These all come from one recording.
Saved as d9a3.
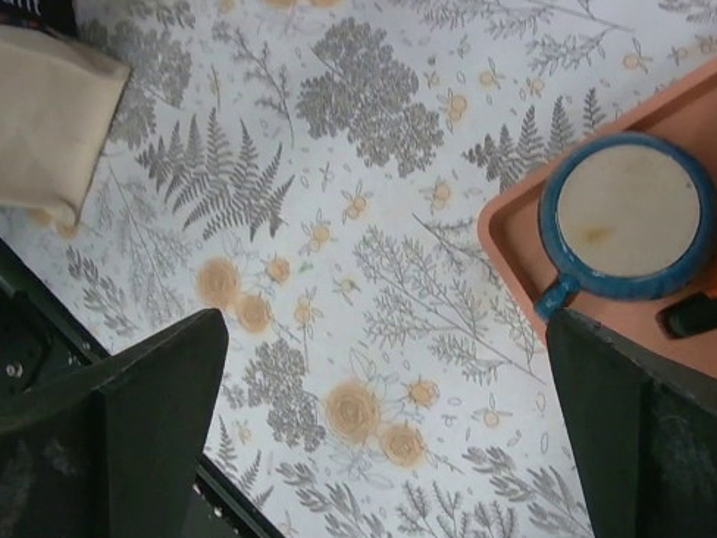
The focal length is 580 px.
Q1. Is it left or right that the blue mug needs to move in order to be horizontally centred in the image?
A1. left

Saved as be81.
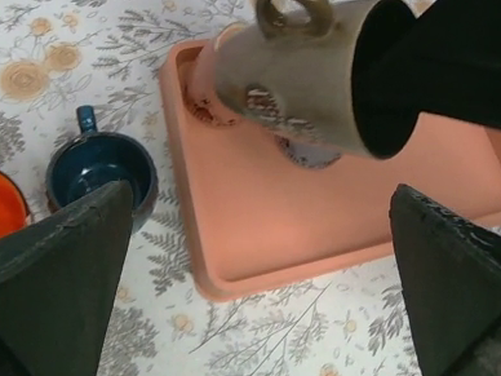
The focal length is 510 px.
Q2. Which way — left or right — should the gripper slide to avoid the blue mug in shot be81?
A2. right

